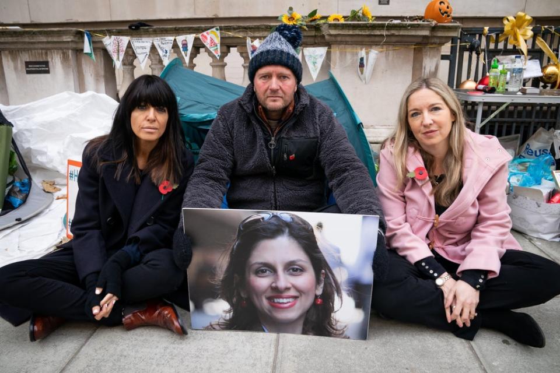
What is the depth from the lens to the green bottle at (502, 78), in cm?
370.9
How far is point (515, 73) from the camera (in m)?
3.697
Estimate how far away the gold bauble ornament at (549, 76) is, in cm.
392.4
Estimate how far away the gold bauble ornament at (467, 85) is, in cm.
405.1
